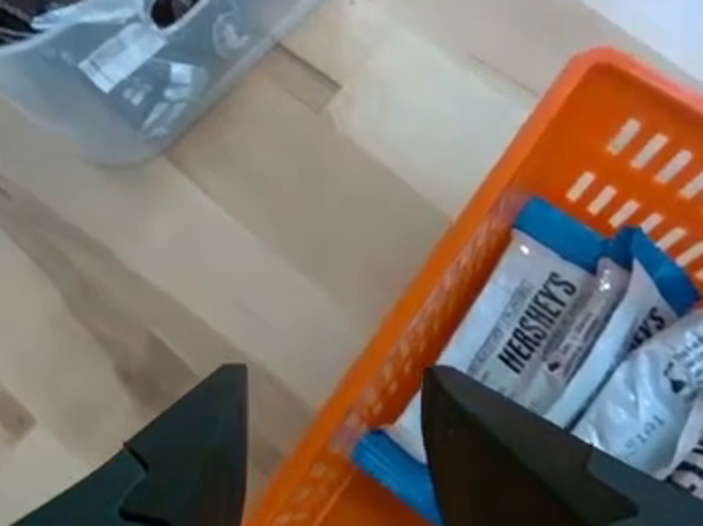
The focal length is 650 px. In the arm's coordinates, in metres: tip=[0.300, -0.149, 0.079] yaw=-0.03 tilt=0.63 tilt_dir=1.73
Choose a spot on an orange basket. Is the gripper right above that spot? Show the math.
Orange basket: at (636, 155)
Where the gripper would land: (359, 414)
Gap right in the image ~ 0.071 m
Gap up in the image ~ 0.066 m
Image right, in the arm's axes = (cos(yaw), sin(yaw)) = (cos(-0.03), sin(-0.03)) = (1.000, -0.030)
Image up, in the arm's axes = (-sin(yaw), cos(yaw)) = (0.030, 1.000)
Move = gap right * image right + gap up * image up = 0.071 * (1.000, -0.030) + 0.066 * (0.030, 1.000) = (0.073, 0.064) m
New position = tip + move = (0.300, -0.149) + (0.073, 0.064) = (0.373, -0.085) m
Distance to move = sqrt(0.073**2 + 0.064**2) = 0.097 m
Lined up (within 0.02 m)? 0.097 >= 0.02, so no
